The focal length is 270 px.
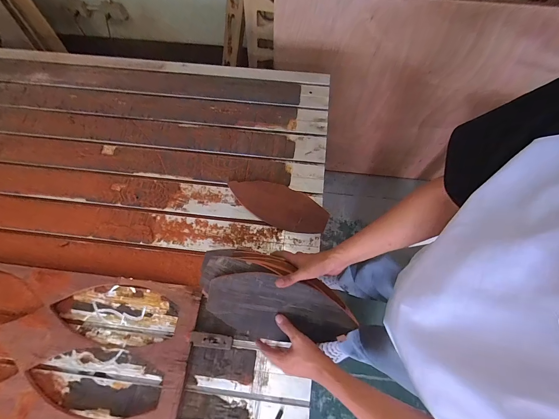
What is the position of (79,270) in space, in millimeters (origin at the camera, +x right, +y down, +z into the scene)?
(-513, 156, 681)

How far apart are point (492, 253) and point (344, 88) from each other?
1099mm

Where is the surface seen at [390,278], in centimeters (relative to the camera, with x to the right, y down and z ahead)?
(29.9, 18.5, 71.9)

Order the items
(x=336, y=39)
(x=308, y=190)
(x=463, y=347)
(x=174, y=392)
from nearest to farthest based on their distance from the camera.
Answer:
(x=463, y=347) → (x=174, y=392) → (x=308, y=190) → (x=336, y=39)

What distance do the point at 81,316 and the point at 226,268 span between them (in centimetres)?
41.5

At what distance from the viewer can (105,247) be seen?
0.707 m

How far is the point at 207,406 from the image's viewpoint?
1.951 ft

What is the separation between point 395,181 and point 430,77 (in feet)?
2.007

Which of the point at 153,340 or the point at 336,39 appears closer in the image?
the point at 153,340

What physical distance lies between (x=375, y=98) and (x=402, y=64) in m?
0.175

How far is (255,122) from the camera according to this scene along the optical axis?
0.842m

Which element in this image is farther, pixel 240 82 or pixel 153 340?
pixel 240 82

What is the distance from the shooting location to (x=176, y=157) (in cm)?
79.7

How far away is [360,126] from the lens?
4.463 ft

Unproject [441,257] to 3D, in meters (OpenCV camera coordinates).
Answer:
(0.216, 0.063, 0.357)

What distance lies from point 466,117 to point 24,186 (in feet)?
5.660

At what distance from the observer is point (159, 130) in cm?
83.6

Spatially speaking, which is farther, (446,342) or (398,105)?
(398,105)

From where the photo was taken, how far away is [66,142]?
813 millimetres

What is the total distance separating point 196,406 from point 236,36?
1.609 meters

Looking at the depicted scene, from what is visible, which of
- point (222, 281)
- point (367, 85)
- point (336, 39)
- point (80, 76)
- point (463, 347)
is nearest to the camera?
point (463, 347)

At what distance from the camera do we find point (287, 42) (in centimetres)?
105.3

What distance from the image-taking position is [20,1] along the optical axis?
135.7 centimetres
